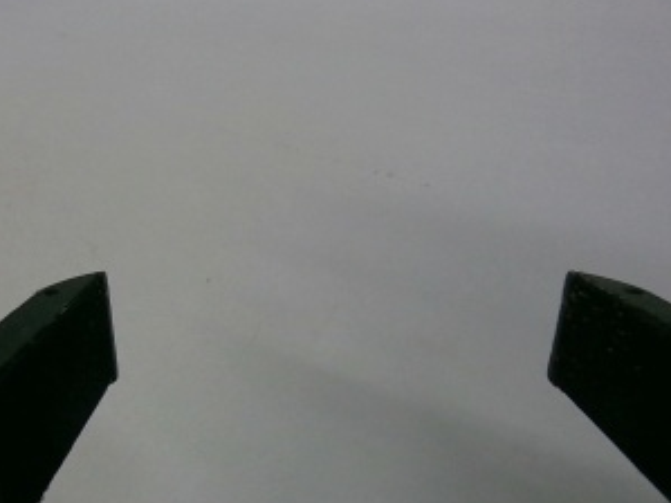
Q: The spot at pixel <93, 302> to the spot at pixel <106, 495>, how far, in centimeters?
A: ~7.0 cm
Q: What is the true 3D distance from the spot at pixel <344, 230> to the spot at pixel <37, 364>, in centimeters?
A: Estimated: 11.9 cm.
Q: Estimate depth: the spot at pixel <416, 169>. [centimeters]
A: About 18.9 cm.
Q: Looking at this photo, what's the depth of the spot at pixel <93, 302>, in centimeters?
A: Its depth is about 8.4 cm.
